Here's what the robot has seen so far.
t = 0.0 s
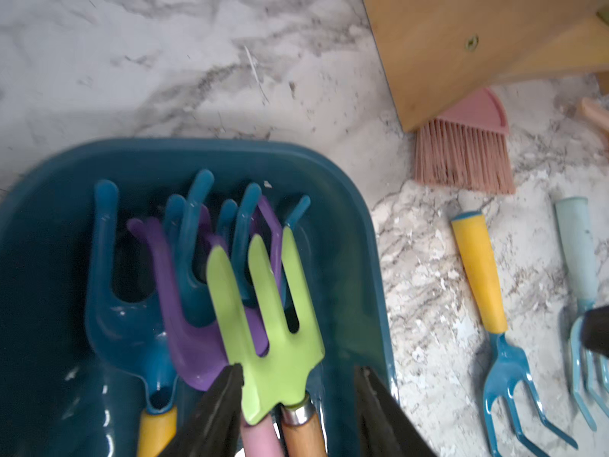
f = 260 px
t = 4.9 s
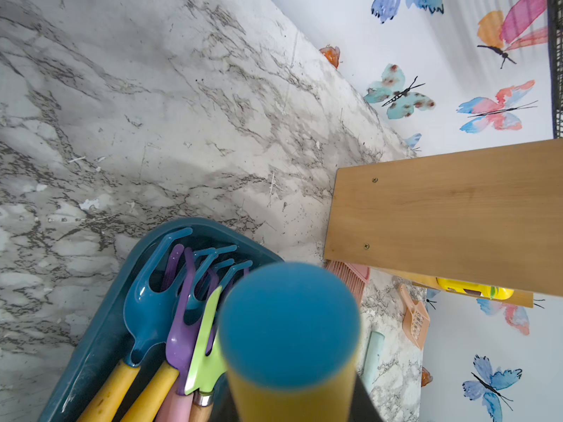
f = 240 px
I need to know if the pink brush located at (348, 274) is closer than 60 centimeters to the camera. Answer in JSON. {"estimate": true}
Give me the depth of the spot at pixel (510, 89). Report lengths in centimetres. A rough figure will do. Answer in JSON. {"estimate_cm": 40}
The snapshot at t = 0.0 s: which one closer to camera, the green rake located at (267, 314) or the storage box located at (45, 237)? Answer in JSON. {"estimate": "storage box"}
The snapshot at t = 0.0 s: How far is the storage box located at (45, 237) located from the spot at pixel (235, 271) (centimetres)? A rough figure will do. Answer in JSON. {"estimate_cm": 9}
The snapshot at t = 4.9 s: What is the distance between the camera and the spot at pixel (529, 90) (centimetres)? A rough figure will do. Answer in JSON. {"estimate_cm": 39}
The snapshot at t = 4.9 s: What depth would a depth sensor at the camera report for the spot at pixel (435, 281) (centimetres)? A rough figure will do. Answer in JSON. {"estimate_cm": 49}
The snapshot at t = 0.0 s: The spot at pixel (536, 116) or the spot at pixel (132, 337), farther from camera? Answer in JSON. {"estimate": "spot at pixel (536, 116)"}
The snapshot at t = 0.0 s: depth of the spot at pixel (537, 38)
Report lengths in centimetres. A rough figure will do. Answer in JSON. {"estimate_cm": 16}
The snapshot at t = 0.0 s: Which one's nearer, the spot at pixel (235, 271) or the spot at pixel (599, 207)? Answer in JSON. {"estimate": "spot at pixel (235, 271)"}
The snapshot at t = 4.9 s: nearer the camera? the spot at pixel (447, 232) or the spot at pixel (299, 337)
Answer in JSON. {"estimate": "spot at pixel (299, 337)"}
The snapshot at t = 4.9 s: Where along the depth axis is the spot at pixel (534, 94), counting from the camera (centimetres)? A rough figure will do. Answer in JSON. {"estimate_cm": 40}
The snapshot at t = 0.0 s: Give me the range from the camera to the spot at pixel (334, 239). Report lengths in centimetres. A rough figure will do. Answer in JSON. {"estimate_cm": 16}
